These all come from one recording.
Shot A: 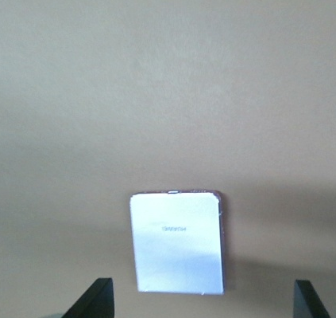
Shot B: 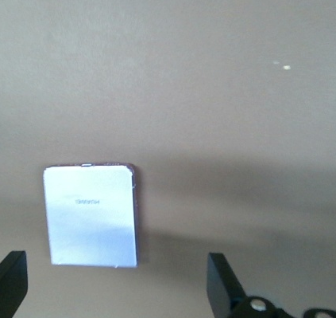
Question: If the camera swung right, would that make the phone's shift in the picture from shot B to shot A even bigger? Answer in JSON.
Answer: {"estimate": "no"}

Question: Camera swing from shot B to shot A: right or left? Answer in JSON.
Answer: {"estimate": "left"}

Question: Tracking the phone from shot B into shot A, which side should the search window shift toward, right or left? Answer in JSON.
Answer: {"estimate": "right"}

